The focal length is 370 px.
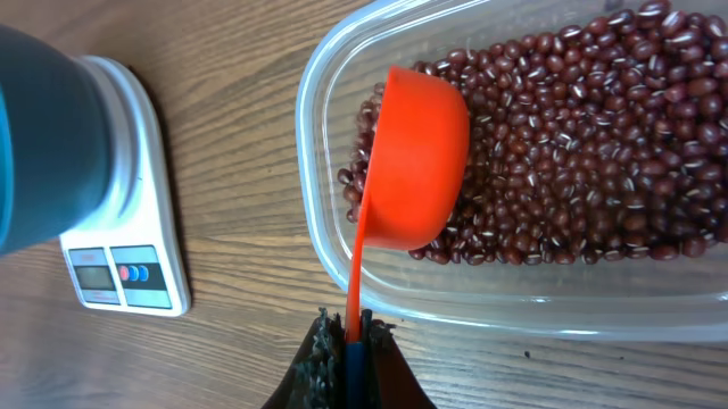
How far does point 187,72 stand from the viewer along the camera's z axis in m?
0.281

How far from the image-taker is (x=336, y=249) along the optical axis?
0.148 m

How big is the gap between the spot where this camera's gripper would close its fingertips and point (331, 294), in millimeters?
148

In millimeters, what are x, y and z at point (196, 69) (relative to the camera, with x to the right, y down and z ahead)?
(-124, -100, 276)

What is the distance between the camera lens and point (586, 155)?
5.79 inches

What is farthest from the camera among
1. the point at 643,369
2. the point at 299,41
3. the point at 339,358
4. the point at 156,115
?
the point at 156,115

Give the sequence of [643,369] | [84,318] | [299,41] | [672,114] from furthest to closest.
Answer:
[84,318] → [299,41] → [643,369] → [672,114]

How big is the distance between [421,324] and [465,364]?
0.103ft

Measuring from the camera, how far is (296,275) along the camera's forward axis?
0.251 meters

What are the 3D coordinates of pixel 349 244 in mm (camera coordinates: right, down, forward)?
(-5, 17, 151)

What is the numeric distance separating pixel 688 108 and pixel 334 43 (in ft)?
0.408

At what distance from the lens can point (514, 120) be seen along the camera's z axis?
154 millimetres

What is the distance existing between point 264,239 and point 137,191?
0.373 feet

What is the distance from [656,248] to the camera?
0.421 feet

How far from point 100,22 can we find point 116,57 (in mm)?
40

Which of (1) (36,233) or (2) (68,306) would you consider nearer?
(1) (36,233)

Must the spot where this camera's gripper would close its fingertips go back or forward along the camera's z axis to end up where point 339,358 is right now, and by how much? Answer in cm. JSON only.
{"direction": "back", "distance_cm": 2.2}

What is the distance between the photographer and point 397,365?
2.67 inches

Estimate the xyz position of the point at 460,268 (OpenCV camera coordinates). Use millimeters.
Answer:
(53, 35, 198)

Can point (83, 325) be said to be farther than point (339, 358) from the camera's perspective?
Yes

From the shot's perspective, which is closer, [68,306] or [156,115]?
[156,115]

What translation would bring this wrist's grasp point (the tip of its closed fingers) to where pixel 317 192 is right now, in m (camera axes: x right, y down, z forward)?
(-0.017, -0.039, 0.054)

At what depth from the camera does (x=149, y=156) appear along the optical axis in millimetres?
280

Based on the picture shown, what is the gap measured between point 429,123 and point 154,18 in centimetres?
29.3

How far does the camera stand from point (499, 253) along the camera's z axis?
153mm

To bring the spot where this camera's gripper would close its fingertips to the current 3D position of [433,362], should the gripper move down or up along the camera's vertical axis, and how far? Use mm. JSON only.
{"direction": "down", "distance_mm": 57}

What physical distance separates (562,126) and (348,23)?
9.5 cm
